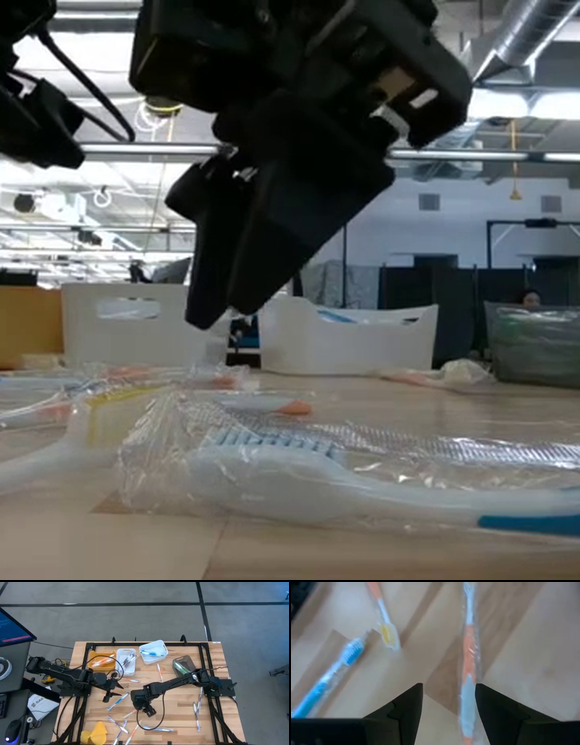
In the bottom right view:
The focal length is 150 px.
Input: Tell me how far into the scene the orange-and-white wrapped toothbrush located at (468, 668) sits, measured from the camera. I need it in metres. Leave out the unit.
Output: 0.151
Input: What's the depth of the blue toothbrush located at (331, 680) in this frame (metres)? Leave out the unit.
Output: 0.166
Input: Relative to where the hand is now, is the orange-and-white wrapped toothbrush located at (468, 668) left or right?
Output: right
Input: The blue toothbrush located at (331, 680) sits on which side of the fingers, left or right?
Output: left
